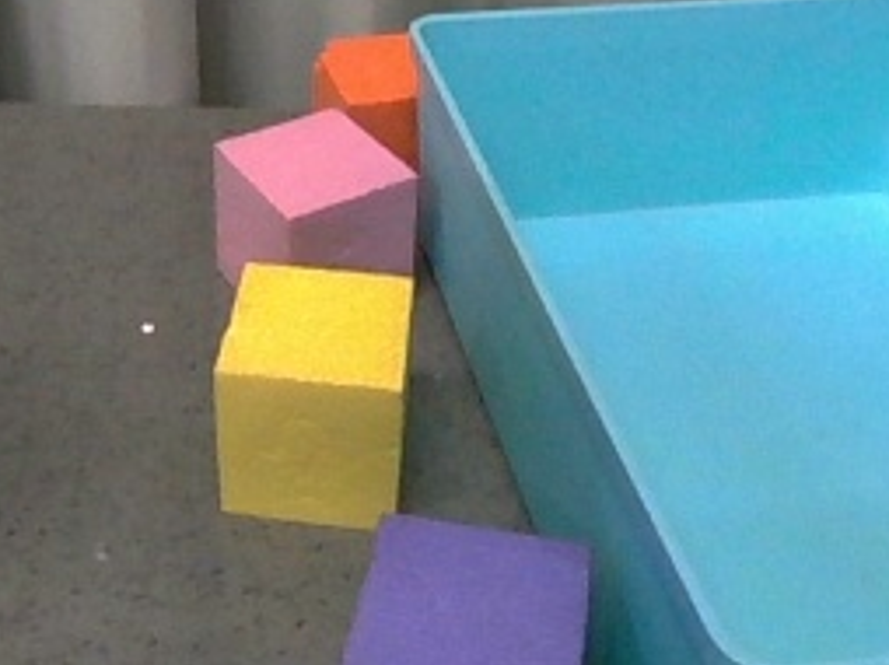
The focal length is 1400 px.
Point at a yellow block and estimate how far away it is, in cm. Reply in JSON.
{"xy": [313, 372], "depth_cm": 42.7}
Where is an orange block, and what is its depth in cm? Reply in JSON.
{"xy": [365, 75], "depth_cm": 62.2}
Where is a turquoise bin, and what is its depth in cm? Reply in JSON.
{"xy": [754, 239], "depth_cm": 60.6}
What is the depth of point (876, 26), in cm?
59.9
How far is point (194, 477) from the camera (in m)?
0.483
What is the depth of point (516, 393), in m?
0.462
